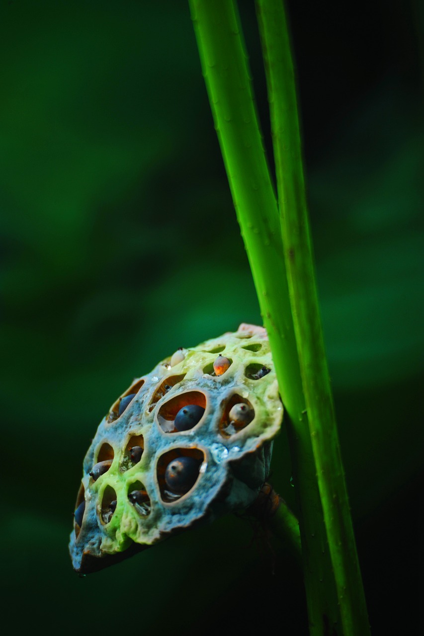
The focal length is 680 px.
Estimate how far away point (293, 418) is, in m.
0.213
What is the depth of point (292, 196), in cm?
19.6
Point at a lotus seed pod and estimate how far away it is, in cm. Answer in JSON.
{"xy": [178, 448], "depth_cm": 21.8}
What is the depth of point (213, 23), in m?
0.196
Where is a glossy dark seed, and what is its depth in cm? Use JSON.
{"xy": [182, 474], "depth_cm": 21.1}
